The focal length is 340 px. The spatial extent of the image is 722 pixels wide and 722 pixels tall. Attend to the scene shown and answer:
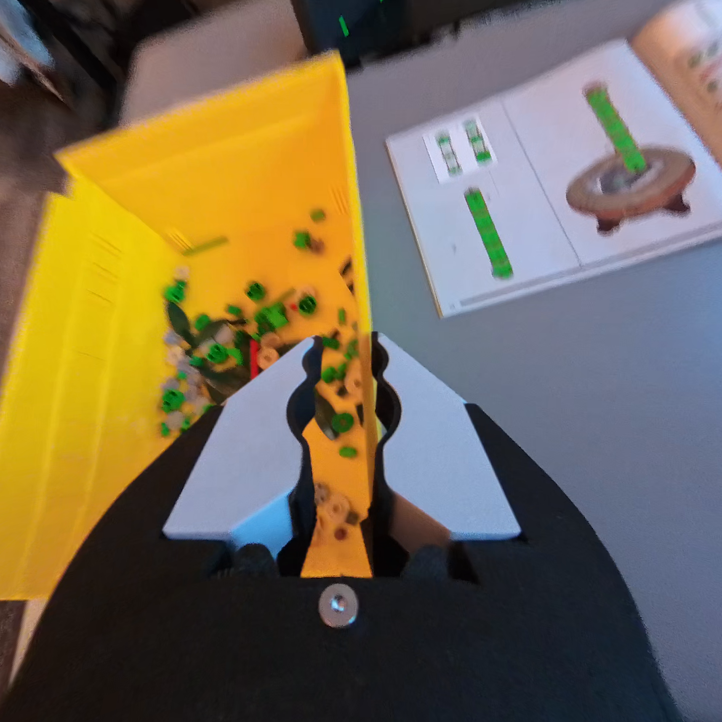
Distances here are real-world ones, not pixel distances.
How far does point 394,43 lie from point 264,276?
0.27 meters

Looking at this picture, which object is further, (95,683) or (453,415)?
(453,415)

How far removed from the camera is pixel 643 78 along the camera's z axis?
0.865ft

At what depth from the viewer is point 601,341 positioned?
0.726 feet

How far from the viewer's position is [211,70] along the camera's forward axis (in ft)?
1.34

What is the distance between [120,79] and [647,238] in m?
2.63

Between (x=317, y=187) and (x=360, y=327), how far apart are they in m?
0.17

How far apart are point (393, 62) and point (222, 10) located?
222.8cm

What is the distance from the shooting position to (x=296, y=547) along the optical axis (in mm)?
212

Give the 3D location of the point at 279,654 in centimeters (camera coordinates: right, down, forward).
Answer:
(-1.1, 3.9, 4.4)

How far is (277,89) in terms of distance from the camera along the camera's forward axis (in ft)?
0.68

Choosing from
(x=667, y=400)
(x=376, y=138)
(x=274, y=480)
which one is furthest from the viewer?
(x=376, y=138)

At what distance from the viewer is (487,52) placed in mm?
314

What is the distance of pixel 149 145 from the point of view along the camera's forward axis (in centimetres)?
23.0

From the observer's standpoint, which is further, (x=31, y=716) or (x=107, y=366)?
(x=107, y=366)

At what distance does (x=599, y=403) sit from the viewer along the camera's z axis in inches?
8.29

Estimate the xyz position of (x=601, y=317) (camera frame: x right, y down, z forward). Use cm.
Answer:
(15.4, -2.8, 22.5)

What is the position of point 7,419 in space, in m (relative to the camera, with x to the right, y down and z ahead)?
(-0.200, 0.033, 0.183)

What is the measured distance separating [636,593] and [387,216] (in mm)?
292

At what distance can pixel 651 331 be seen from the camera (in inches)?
8.52

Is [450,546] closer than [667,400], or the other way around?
[450,546]

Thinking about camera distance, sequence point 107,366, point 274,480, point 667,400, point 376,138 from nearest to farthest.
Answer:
point 274,480 → point 667,400 → point 107,366 → point 376,138

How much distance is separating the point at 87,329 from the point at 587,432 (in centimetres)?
33.6
